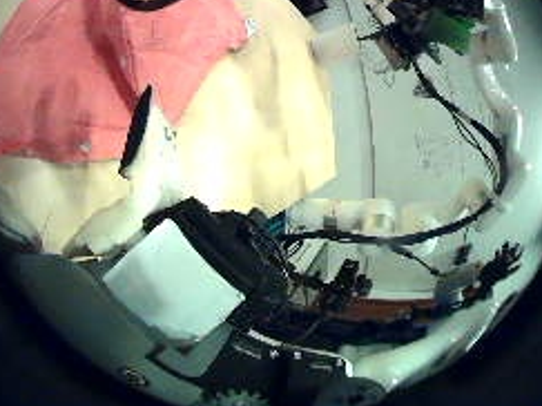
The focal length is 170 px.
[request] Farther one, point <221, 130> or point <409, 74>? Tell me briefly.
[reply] Probably point <409, 74>.
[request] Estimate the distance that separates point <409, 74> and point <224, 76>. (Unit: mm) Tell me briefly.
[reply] I get 1258 mm.
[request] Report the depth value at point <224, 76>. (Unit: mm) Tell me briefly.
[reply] Point <224, 76> sits about 242 mm away.
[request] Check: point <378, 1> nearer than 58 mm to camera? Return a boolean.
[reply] false
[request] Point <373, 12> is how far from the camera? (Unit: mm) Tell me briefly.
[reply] I'd estimate 104 mm.
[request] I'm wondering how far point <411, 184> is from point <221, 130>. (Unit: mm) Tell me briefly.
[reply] It comes to 1297 mm.
